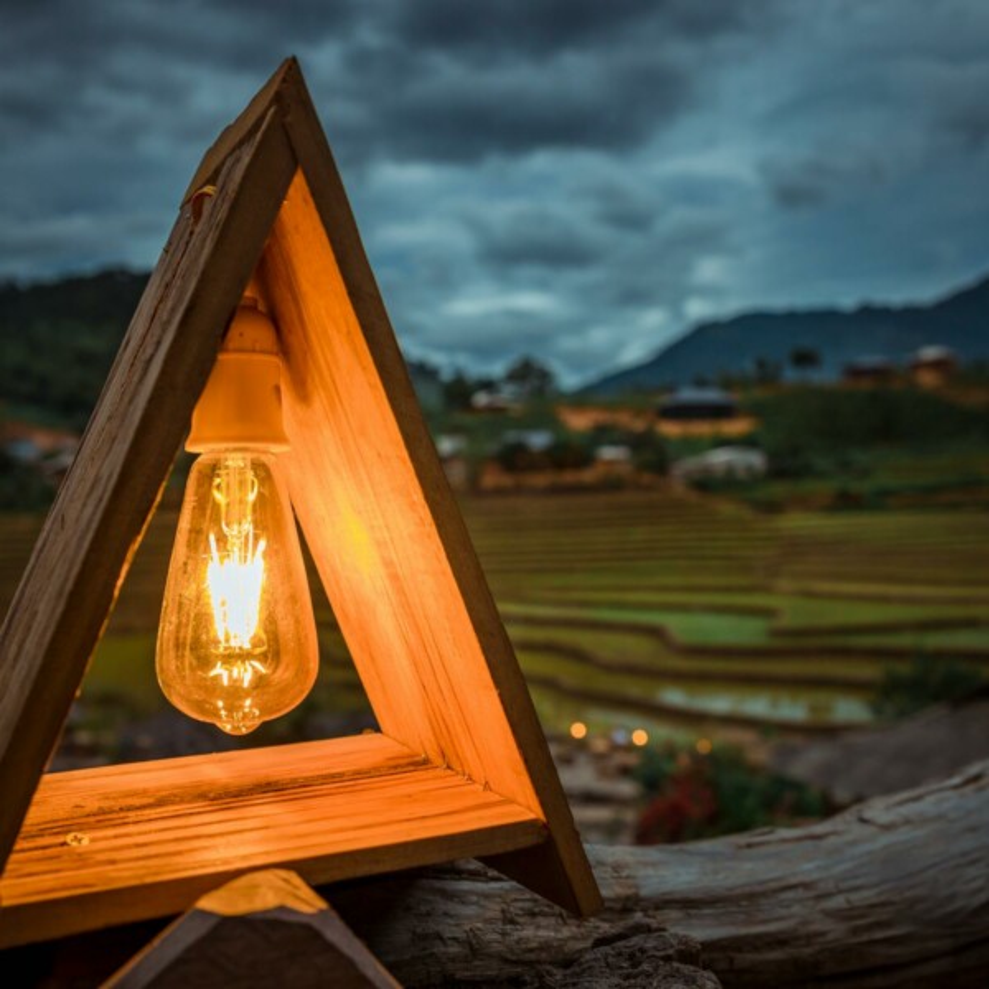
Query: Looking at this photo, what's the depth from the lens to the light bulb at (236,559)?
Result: 578 mm
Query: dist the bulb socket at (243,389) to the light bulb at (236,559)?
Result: 77 mm
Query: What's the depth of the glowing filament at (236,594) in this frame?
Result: 577 mm
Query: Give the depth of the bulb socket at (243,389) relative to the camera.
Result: 553 mm
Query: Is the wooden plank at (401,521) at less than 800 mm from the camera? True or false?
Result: True
